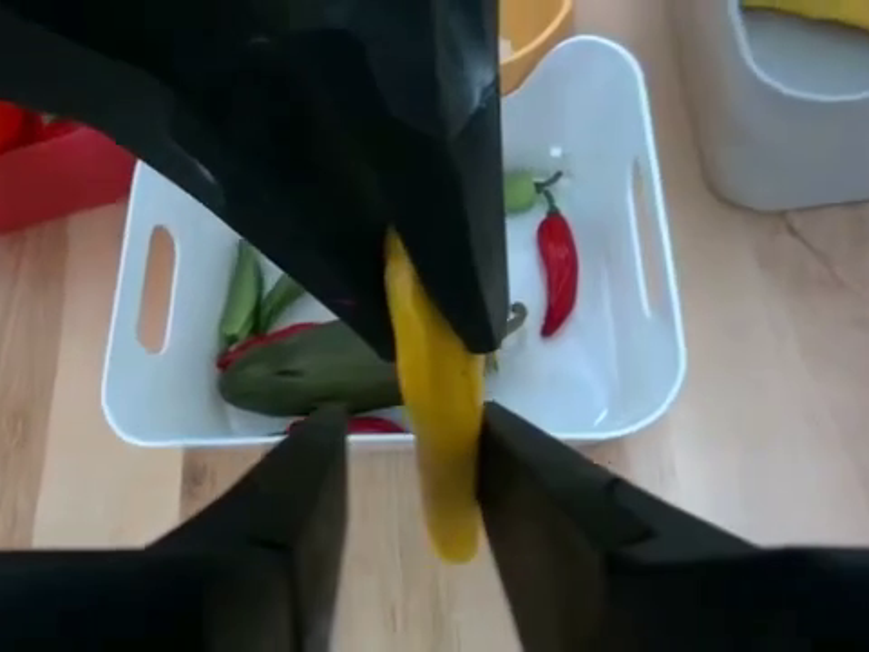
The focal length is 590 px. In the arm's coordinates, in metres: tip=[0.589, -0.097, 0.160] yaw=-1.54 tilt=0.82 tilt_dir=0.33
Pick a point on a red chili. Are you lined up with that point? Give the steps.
Red chili: pixel (554, 234)
Going straight down, the gripper lands at: (412, 430)
Offset right in the image ≈ 0.039 m
Offset up in the image ≈ 0.115 m
Image right, in the arm's axes = (cos(yaw), sin(yaw)) = (cos(-1.54), sin(-1.54)) = (0.031, -1.000)
Image up, in the arm's axes = (-sin(yaw), cos(yaw)) = (1.000, 0.031)
Move = offset right * image right + offset up * image up = 0.039 * (0.031, -1.000) + 0.115 * (1.000, 0.031) = (0.116, -0.035) m
New position = tip + move = (0.589, -0.097) + (0.116, -0.035) = (0.705, -0.132) m
Length of the move = sqrt(0.116^2 + (-0.035)^2) = 0.121 m
Lined up (within 0.02 m)? 0.121 >= 0.02, so no
